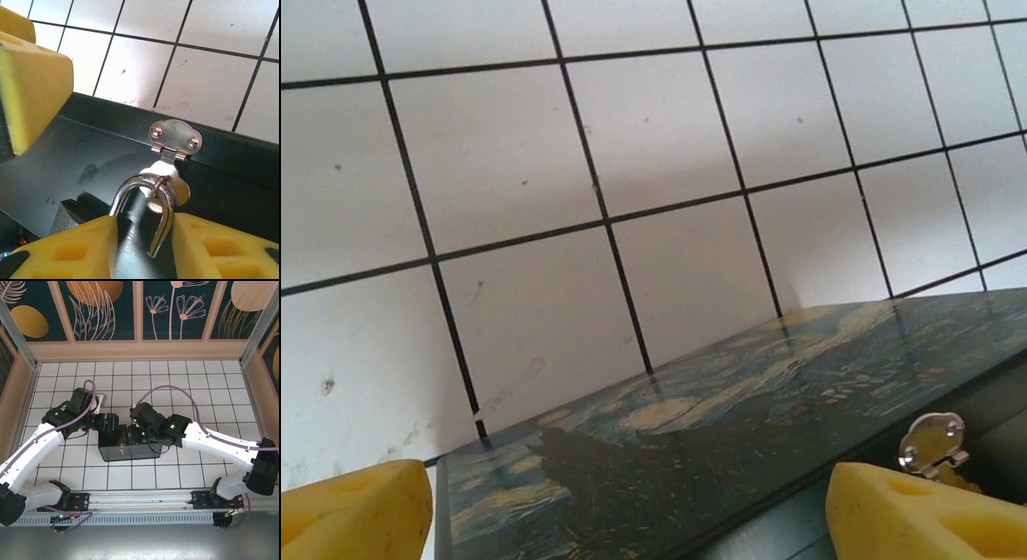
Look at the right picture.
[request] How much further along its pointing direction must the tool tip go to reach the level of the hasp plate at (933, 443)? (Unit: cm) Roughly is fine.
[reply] 3 cm.
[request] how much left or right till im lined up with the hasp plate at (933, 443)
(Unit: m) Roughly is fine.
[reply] 0.08 m right.
